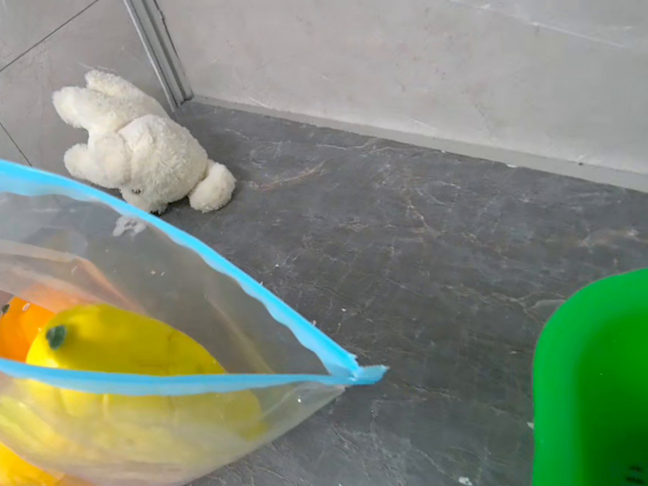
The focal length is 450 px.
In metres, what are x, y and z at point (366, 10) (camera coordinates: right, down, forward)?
(0.036, -0.215, 0.495)

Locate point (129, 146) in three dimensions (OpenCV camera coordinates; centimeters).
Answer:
(-21.8, -10.1, 47.8)

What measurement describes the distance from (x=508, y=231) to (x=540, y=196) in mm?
44

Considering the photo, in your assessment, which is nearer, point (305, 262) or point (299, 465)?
point (299, 465)

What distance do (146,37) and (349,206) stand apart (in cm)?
48.7

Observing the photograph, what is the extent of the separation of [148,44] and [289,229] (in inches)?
18.21

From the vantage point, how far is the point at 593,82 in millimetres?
419

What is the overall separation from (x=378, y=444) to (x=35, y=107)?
2.120 feet

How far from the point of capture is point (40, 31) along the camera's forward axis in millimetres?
603

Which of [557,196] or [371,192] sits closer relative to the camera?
[557,196]

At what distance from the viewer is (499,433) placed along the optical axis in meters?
0.303

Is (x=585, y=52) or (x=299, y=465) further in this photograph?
(x=585, y=52)

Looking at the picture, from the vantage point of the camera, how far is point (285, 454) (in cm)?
31.4

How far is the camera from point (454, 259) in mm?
403

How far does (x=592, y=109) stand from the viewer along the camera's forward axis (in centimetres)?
43.3

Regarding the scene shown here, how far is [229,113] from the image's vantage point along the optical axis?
0.673m

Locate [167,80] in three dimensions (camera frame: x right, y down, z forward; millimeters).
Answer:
(-274, -260, 763)

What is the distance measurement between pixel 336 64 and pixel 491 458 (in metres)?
0.422

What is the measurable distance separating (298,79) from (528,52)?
0.905ft

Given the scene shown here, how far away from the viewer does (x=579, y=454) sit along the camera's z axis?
0.205 metres

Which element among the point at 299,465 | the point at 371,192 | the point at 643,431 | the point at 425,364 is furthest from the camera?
the point at 371,192

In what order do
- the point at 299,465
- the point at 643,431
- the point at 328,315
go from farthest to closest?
the point at 328,315
the point at 299,465
the point at 643,431

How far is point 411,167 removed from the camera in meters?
0.493
